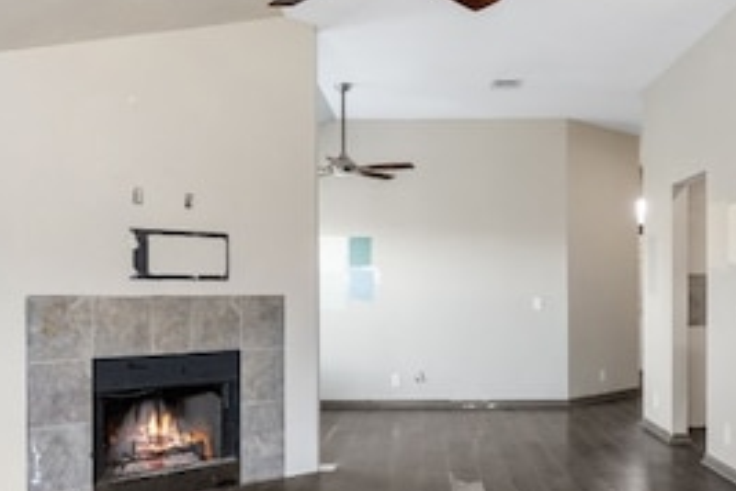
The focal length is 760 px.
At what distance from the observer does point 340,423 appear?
7.11 metres

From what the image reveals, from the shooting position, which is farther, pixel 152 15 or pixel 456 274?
pixel 456 274

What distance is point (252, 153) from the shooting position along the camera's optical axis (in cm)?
503

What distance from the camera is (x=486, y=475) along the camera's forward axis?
16.5ft

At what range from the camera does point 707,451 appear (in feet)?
17.0

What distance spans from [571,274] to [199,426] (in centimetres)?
433

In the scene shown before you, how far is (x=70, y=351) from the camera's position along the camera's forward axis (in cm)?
435

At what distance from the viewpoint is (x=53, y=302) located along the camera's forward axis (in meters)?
4.32

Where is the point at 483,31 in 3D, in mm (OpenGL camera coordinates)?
(810, 1448, -5205)

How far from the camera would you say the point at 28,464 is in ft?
13.8

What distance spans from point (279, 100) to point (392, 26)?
905 mm

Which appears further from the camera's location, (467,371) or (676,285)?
(467,371)

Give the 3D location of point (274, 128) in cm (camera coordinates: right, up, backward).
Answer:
(-60, 76, -509)

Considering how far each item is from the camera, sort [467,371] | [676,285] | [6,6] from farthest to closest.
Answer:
[467,371], [676,285], [6,6]

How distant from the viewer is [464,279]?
786 centimetres

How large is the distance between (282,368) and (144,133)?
172 centimetres

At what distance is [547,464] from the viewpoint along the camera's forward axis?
527cm

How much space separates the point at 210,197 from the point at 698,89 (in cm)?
351

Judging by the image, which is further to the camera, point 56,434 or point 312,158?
point 312,158

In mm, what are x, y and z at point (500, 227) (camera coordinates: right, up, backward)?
(1410, 170, -7852)

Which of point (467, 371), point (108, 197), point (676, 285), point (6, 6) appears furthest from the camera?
point (467, 371)

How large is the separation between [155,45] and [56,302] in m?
1.62

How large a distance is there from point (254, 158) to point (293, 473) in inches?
83.4
